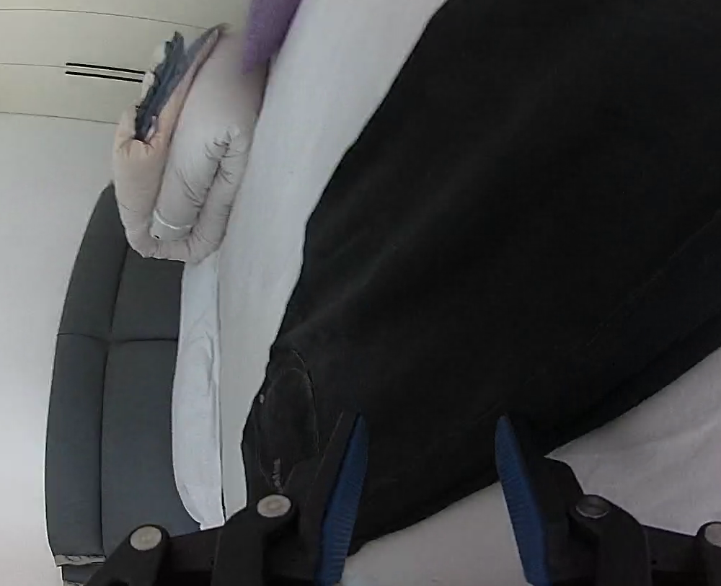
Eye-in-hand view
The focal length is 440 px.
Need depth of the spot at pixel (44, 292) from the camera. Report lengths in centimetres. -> Approximately 201 centimetres.
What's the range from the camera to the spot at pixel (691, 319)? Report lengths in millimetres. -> The spot at pixel (691, 319) sits about 90 millimetres away.
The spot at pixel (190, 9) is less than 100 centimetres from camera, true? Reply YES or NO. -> NO.
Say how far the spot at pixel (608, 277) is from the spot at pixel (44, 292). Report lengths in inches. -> 104 inches
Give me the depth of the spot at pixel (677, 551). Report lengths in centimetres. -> Its depth is about 6 centimetres.
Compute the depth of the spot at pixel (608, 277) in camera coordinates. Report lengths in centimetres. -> The spot at pixel (608, 277) sits about 11 centimetres away.
